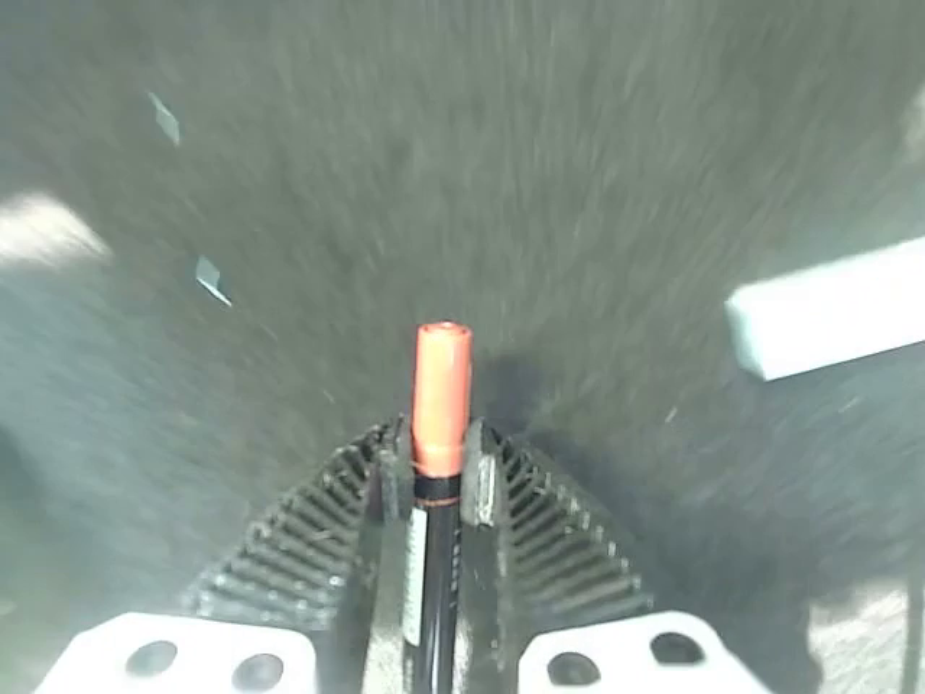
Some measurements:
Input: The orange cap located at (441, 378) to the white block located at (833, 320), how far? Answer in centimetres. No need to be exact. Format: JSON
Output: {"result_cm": 10}
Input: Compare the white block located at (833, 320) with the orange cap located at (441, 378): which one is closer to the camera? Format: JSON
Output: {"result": "orange cap"}
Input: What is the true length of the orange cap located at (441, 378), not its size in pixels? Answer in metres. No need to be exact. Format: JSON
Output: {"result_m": 0.03}
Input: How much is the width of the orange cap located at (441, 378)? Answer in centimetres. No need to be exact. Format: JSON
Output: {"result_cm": 1}
